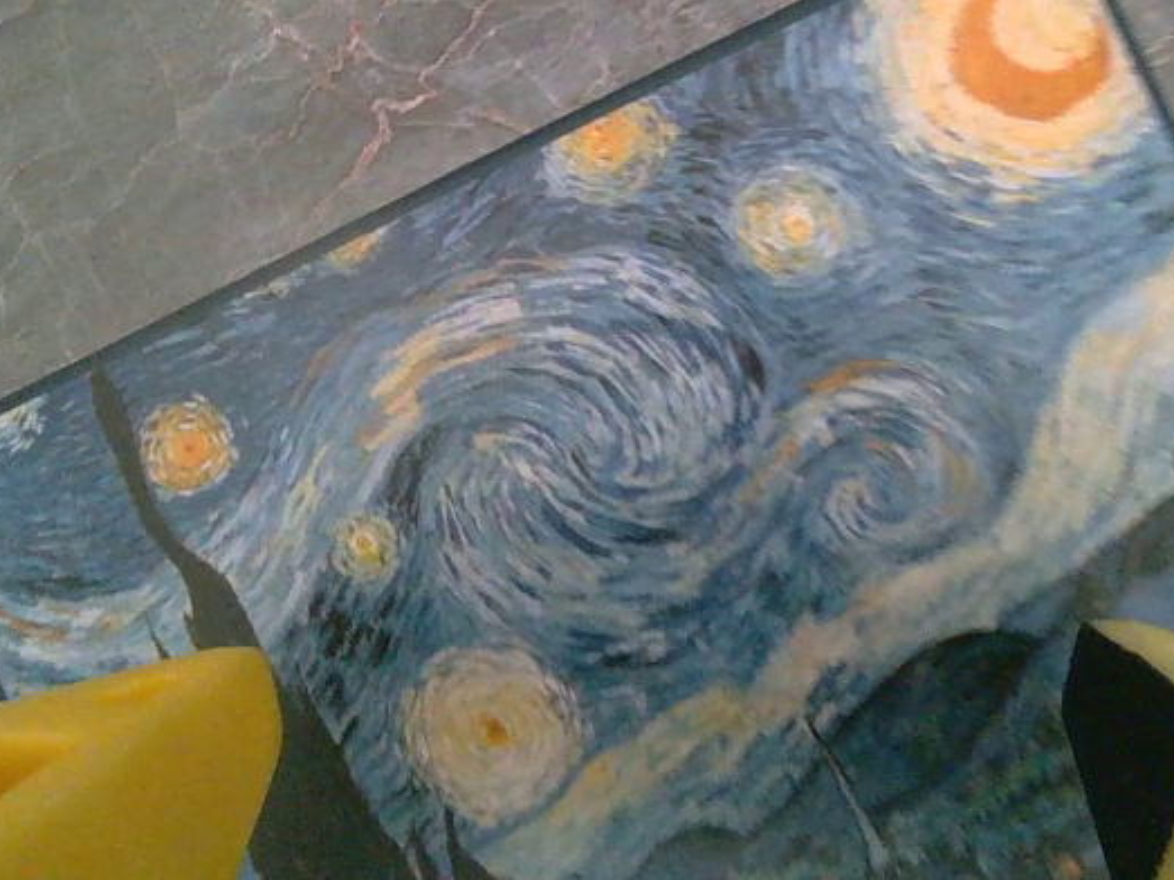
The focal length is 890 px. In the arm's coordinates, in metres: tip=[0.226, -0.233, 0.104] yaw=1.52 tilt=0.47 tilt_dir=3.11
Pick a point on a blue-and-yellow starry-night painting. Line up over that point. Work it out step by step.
Blue-and-yellow starry-night painting: pixel (670, 389)
Where the gripper would land: (670, 620)
Offset right in the image ≈ 0.001 m
Offset up in the image ≈ 0.029 m
Image right, in the arm's axes = (cos(yaw), sin(yaw)) = (cos(1.52), sin(1.52)) = (0.051, 0.999)
Image up, in the arm's axes = (-sin(yaw), cos(yaw)) = (-0.999, 0.051)
Move = offset right × image right + offset up × image up = 0.001 × (0.051, 0.999) + 0.029 × (-0.999, 0.051) = (-0.029, 0.002) m
Goal = tip + move = (0.226, -0.233) + (-0.029, 0.002) = (0.197, -0.231) m
Length of the move = √((-0.029)² + 0.002²) = 0.029 m
Lined up before the move (within 0.02 m)? 0.029 ≥ 0.02, so no
